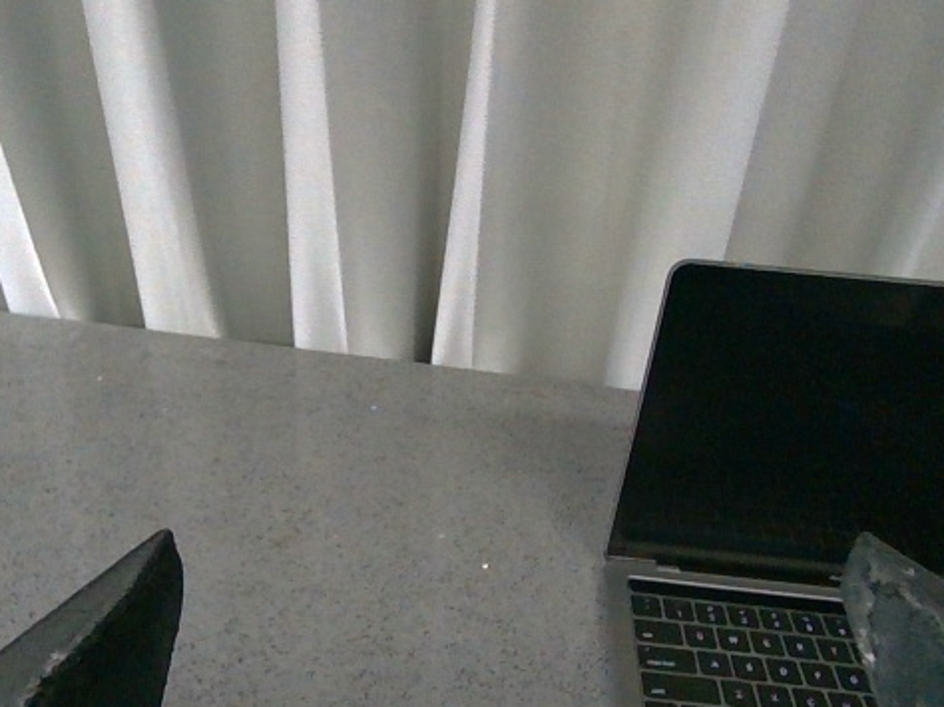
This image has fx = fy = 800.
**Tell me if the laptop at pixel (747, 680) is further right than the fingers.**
Yes

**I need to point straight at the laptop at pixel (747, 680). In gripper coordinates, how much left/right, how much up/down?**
Right 16.1 centimetres; down 27.5 centimetres.

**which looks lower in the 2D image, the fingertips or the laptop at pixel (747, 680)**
The laptop at pixel (747, 680).

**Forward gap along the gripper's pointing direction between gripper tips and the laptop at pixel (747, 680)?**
21.2 centimetres.

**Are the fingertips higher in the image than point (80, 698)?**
Yes.

